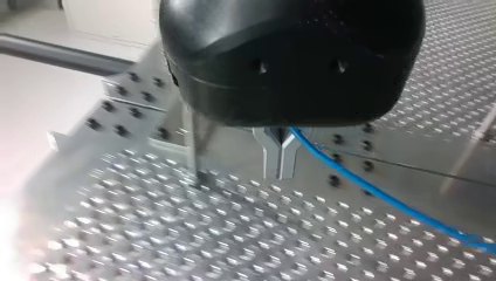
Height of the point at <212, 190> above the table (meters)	0.000
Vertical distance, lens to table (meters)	0.244
